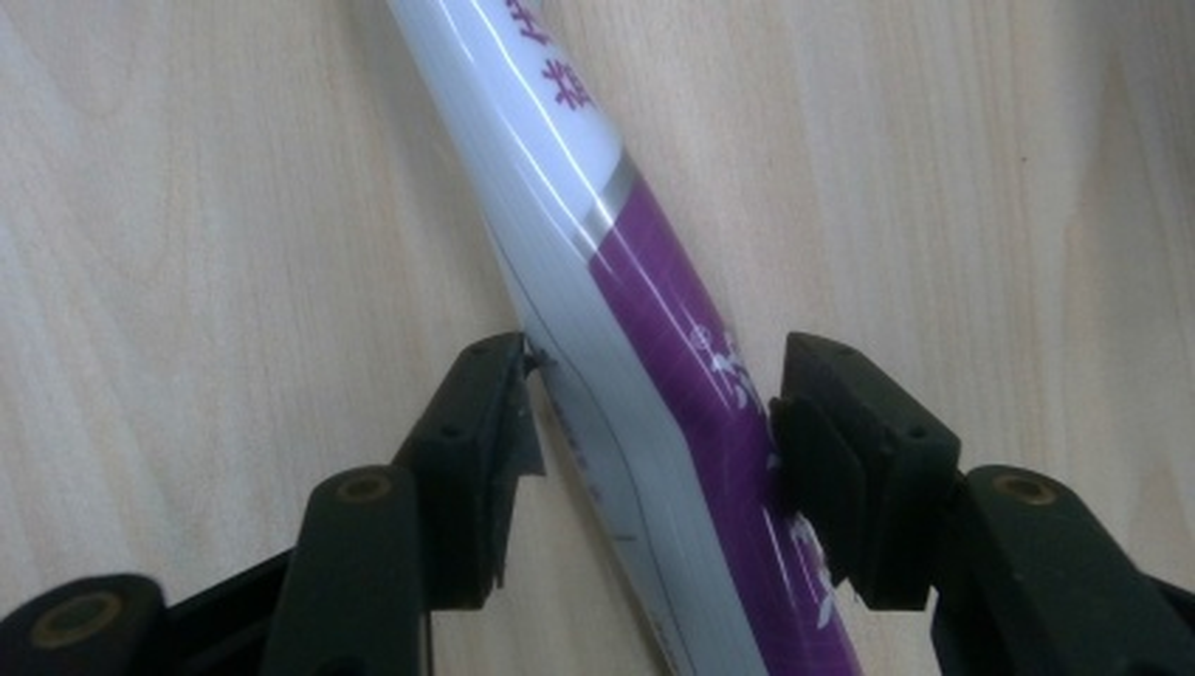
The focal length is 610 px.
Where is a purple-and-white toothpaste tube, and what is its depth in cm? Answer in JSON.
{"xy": [658, 404], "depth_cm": 8.7}
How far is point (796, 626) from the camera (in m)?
0.091
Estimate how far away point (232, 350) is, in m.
0.108
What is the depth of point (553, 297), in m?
0.086
